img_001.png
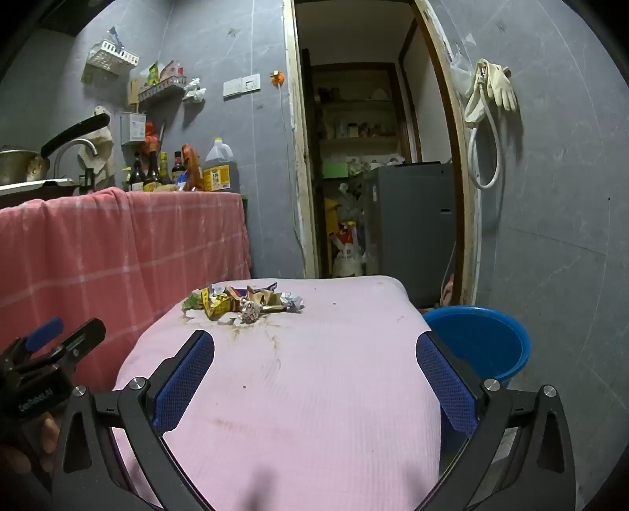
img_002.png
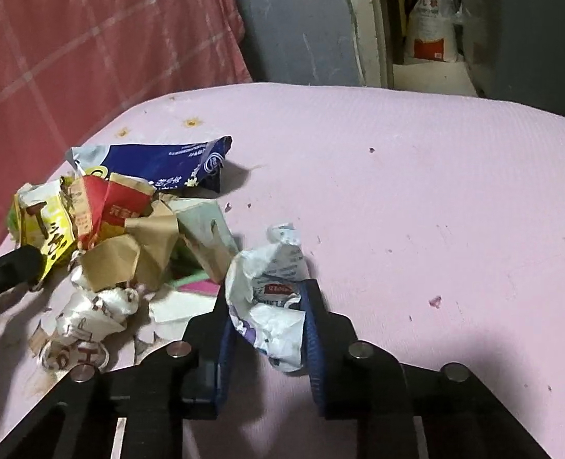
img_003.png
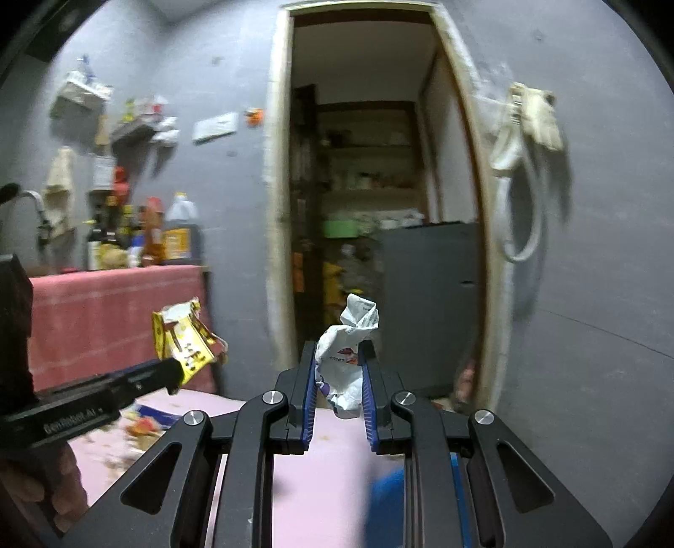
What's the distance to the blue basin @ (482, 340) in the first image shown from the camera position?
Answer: 44.8 centimetres
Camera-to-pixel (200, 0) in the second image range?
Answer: 39.6 centimetres
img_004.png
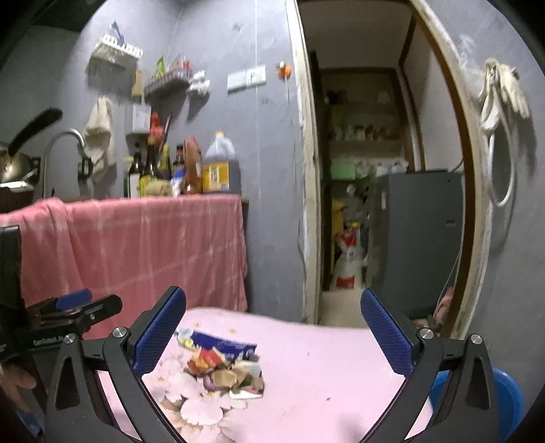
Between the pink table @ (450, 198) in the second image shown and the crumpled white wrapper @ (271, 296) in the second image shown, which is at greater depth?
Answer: the pink table
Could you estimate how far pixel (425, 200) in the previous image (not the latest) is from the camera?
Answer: 185.7 centimetres
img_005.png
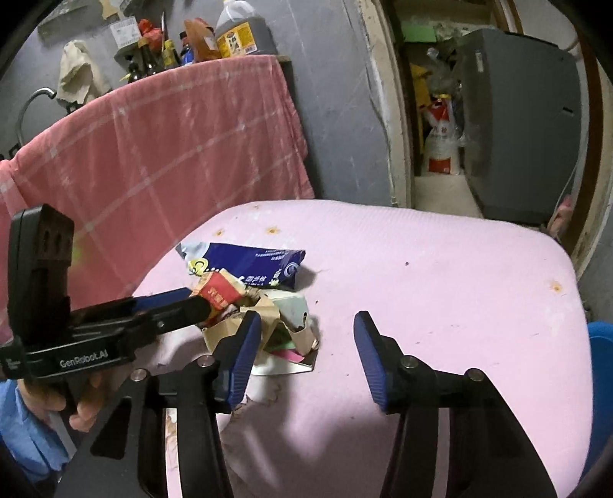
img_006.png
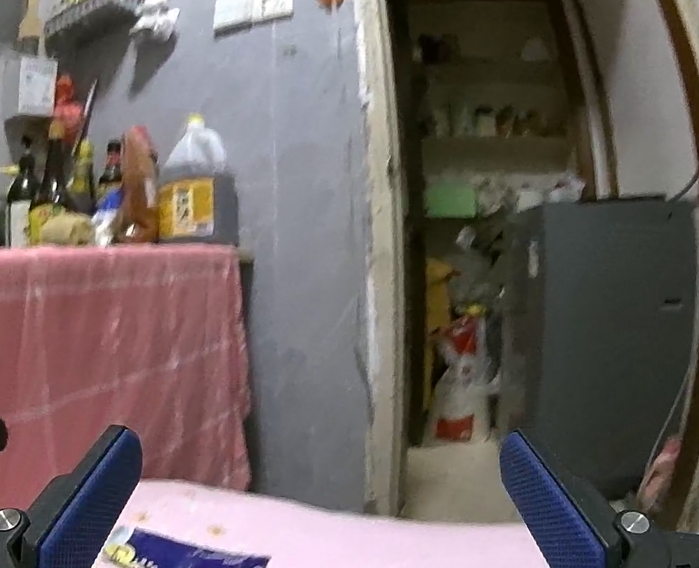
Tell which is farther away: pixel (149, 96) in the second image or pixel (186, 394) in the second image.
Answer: pixel (149, 96) in the second image
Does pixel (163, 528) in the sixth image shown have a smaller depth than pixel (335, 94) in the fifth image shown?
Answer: yes
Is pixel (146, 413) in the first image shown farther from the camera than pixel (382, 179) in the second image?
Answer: no
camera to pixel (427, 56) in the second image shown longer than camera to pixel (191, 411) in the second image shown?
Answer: yes
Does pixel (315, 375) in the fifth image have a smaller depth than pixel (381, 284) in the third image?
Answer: yes
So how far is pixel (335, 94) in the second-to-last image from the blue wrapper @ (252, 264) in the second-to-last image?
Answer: 51.2 centimetres
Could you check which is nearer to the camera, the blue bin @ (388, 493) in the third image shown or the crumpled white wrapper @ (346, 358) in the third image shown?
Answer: the crumpled white wrapper
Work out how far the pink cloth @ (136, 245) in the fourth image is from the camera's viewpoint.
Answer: 32.3 centimetres
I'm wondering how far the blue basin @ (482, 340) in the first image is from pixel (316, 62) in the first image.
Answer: 251.7 centimetres
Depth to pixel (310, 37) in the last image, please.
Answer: 70.4 centimetres
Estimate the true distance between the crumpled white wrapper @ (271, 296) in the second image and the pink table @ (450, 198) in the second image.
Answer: 9.6 centimetres
